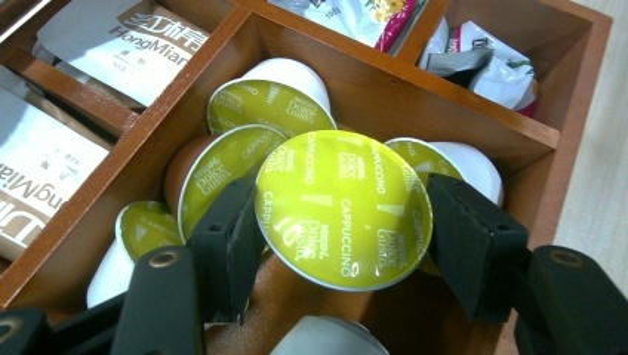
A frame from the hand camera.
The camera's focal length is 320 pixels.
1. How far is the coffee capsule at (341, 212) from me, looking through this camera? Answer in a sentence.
The coffee capsule at (341, 212) has a depth from the camera of 0.082 metres.
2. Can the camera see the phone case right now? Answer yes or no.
No
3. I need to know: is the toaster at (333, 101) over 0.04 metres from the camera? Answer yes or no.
I don't see the toaster anywhere in the frame.
